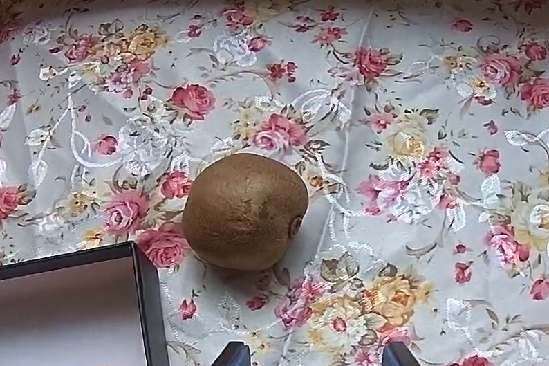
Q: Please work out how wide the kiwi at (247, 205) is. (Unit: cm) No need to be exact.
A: 5 cm.
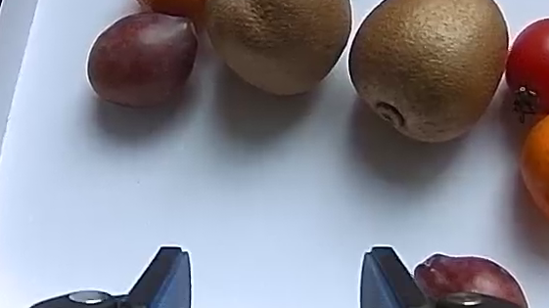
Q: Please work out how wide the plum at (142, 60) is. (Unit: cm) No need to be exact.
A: 4 cm.
